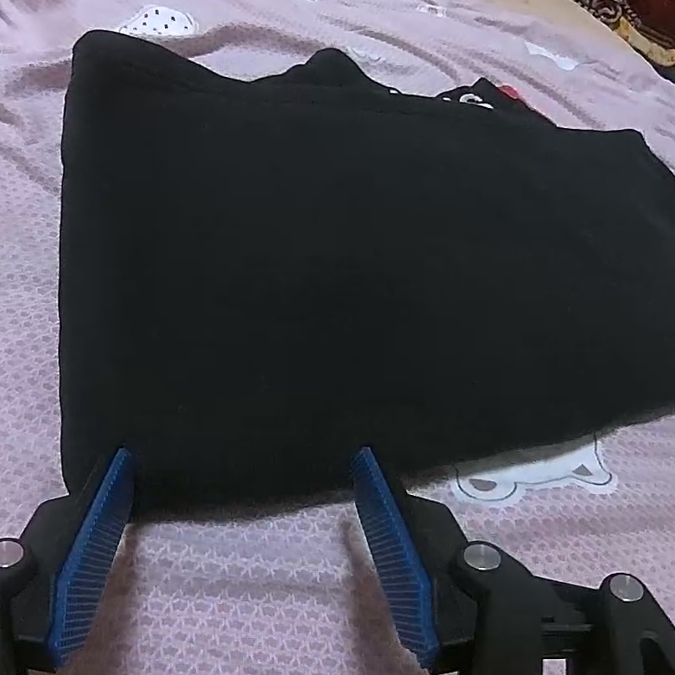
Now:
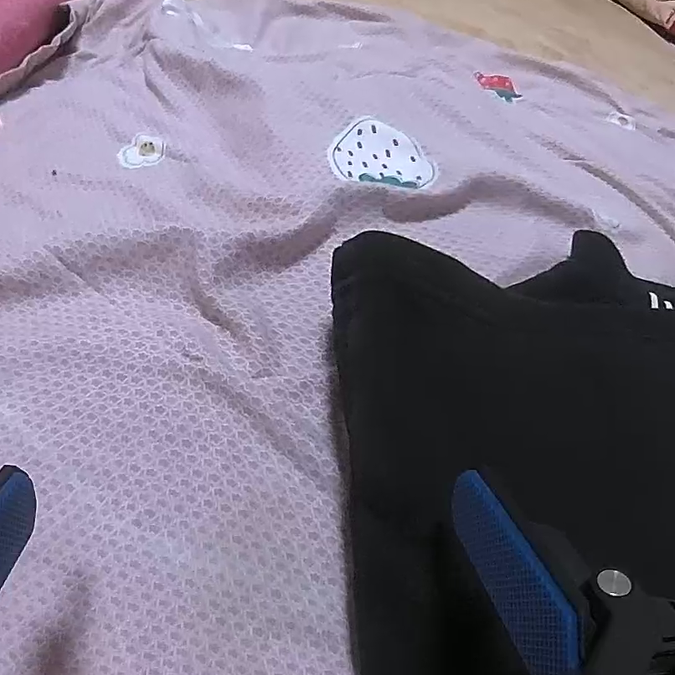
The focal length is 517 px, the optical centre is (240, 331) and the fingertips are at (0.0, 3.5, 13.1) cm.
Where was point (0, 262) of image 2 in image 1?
out of view
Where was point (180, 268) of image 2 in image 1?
out of view
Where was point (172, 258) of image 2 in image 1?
out of view
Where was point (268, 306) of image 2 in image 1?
[43, 108]
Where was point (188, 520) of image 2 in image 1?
out of view
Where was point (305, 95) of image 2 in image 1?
out of view
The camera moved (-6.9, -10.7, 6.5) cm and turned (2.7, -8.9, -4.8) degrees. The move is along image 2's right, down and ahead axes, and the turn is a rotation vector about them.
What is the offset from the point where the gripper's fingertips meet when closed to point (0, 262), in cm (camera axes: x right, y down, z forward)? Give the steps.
Same point in image 1: out of view, so can't triangulate
Estimated depth: about 21.2 cm
Right of the camera: about -10.7 cm
Down from the camera: about -3.1 cm
From the fingertips = (right, down, depth) - fingertips = (-10.7, -3.1, 21.2) - (0.0, 3.5, 13.1) = (-10.7, -6.6, 8.1) cm
If I closed now, would that point be between the fingertips? no
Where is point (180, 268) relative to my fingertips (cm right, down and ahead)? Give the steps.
Same point in image 1: out of view, so can't triangulate
Estimated depth: about 20.5 cm
Right of the camera = (x - centre x) * depth / focal length = (180 - 240) * 20.5 / 517 = -2.4 cm
Down from the camera = (y - centre y) * depth / focal length = (268 - 331) * 20.5 / 517 = -2.5 cm
From the fingertips = (right, down, depth) - fingertips = (-2.4, -2.5, 20.5) - (0.0, 3.5, 13.1) = (-2.4, -6.0, 7.4) cm
If I closed now, would that point be between the fingertips? no
